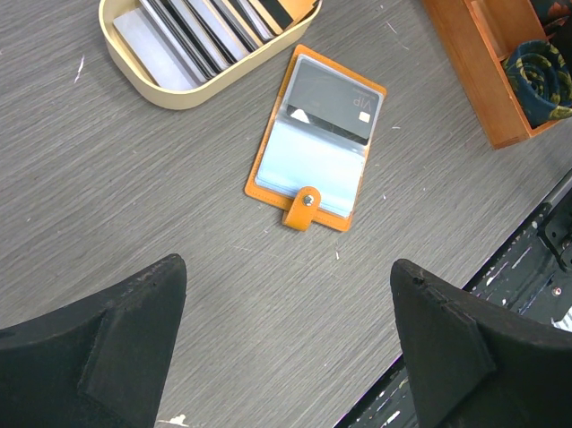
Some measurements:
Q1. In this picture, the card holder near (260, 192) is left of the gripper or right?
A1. Left.

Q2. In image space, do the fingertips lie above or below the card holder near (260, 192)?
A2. Below.

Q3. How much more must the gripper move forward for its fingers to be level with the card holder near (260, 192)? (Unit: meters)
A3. Approximately 0.153 meters.

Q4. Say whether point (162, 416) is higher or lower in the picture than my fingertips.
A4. Lower.

